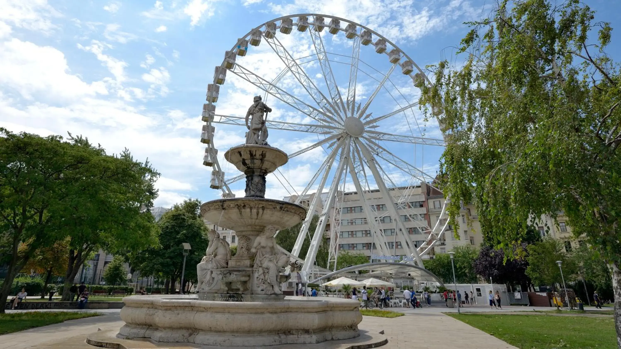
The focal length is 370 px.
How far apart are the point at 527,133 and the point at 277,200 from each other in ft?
17.7

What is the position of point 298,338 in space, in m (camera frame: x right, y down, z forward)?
(-0.20, 2.72, 6.12)

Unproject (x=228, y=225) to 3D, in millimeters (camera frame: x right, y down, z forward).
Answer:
(-2060, 1267, 9250)

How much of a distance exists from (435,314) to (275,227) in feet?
49.6

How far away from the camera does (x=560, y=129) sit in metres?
5.55

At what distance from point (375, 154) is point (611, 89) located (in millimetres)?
19191

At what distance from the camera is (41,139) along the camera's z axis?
603 inches

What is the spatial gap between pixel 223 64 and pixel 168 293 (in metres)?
27.4

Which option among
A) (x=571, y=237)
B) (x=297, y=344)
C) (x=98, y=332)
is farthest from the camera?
(x=571, y=237)

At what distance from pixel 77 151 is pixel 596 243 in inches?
719

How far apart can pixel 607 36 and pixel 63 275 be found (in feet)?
134

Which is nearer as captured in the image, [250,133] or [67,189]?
[250,133]

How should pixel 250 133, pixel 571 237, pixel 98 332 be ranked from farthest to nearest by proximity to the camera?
1. pixel 571 237
2. pixel 250 133
3. pixel 98 332

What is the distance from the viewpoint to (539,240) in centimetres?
3647

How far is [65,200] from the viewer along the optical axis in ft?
49.1

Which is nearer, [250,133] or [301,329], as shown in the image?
[301,329]

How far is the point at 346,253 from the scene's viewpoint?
182ft

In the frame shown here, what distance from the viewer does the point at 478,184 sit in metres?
7.85

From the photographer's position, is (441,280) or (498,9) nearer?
(498,9)

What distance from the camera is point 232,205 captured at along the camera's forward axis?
27.7ft

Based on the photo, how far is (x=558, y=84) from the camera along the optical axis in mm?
7270

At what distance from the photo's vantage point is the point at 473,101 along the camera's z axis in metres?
9.27

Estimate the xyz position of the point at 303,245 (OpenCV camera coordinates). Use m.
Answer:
(-0.92, 9.09, 47.38)
